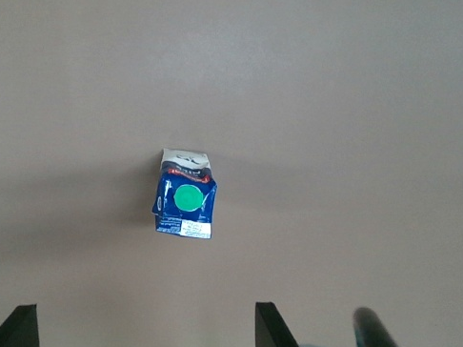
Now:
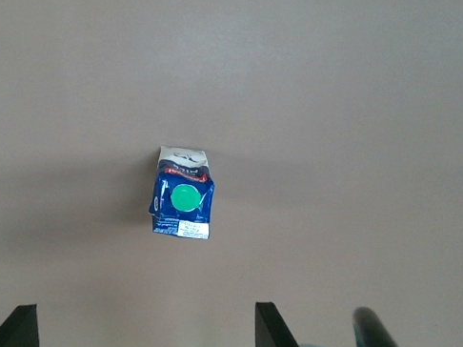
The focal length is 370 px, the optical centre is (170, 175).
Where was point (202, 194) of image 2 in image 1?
[205, 195]
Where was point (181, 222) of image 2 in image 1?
[184, 222]
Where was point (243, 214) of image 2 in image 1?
[244, 217]
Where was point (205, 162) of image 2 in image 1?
[207, 164]
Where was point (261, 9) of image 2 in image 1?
[263, 15]
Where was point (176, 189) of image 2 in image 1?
[179, 189]
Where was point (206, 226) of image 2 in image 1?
[208, 226]
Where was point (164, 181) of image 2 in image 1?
[167, 181]
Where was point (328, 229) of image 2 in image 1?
[327, 232]
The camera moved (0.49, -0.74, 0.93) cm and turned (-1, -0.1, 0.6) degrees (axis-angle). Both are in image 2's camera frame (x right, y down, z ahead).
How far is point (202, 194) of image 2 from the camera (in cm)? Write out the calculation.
Same point in image 1: (205, 195)
Lens distortion: small
Corrected for the turn = (205, 195) rotated by (1, 0.1, -0.6) degrees = (206, 188)
Shift in y = 188 - 194 = -6 px, too small to triangulate
Depth ≈ 43.9 cm
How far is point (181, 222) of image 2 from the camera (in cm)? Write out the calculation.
Same point in image 1: (184, 222)
Lens distortion: small
Corrected for the turn = (184, 222) rotated by (1, 0.1, -0.6) degrees = (185, 215)
Shift in y = 215 - 222 = -7 px, too small to triangulate
Depth ≈ 44.3 cm
